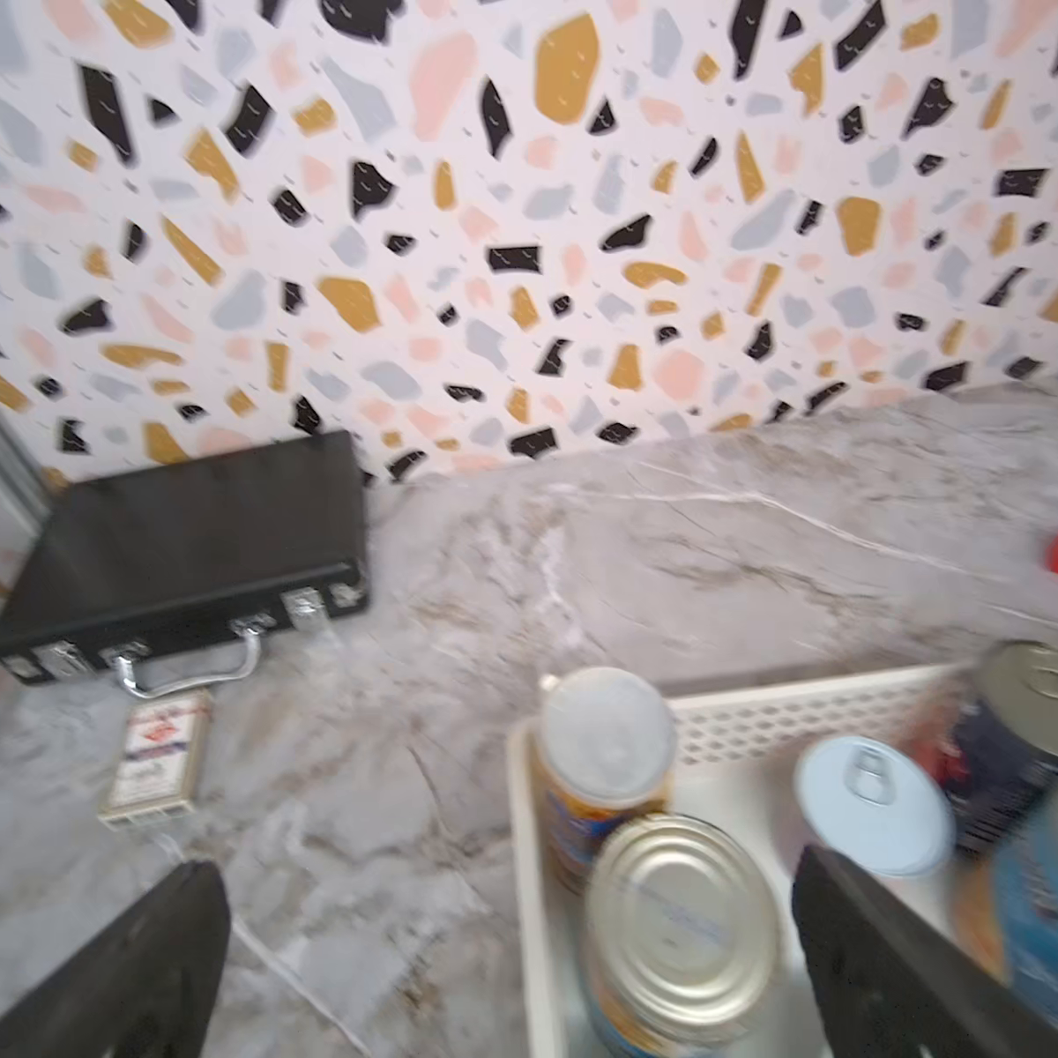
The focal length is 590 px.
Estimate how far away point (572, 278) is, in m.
0.581
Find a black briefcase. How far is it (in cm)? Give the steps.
Location: (218, 548)
Opposite edges: (2, 611), (365, 539)
Size in pixels = √((365 − 2)² + (611 − 539)²) = 370 px
Real size ≈ 29.4 cm
Depth = focal length × real size / size in pixels = 590 × 29.4 / 370 = 46.9 cm
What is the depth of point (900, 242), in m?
0.606
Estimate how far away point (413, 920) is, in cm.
35.9
